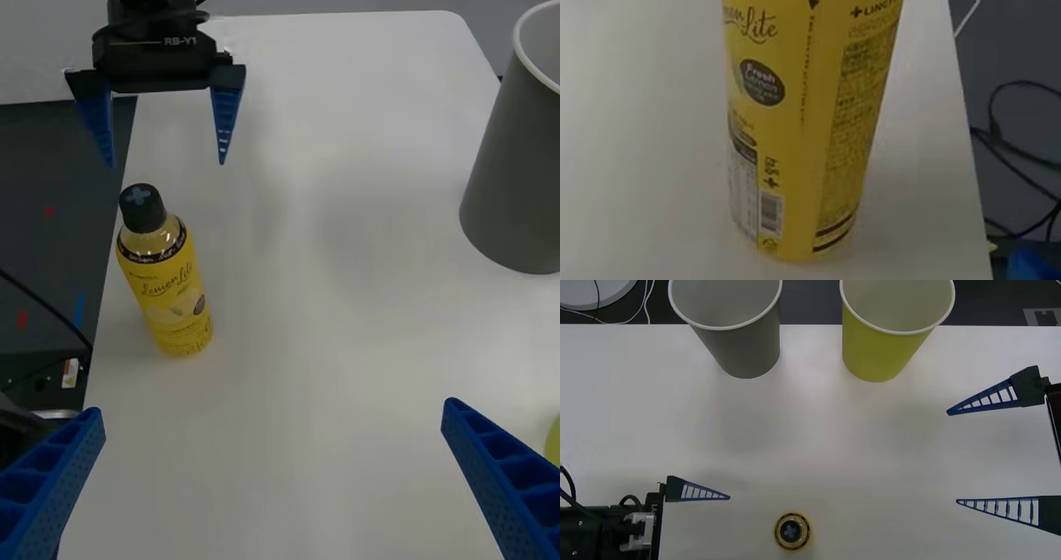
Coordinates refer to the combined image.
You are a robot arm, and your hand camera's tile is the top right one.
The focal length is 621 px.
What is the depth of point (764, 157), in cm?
24.0
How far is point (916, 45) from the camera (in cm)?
40.7
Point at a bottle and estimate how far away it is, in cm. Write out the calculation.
Location: (808, 55)
Opposite edges: (723, 14), (898, 14)
Span in pixels = 898 − 723 = 175 px
Actual span ≈ 5.9 cm
Distance from the camera = focal length × actual span / span in pixels = 621 × 5.9 / 175 = 20.9 cm
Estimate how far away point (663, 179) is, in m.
0.324
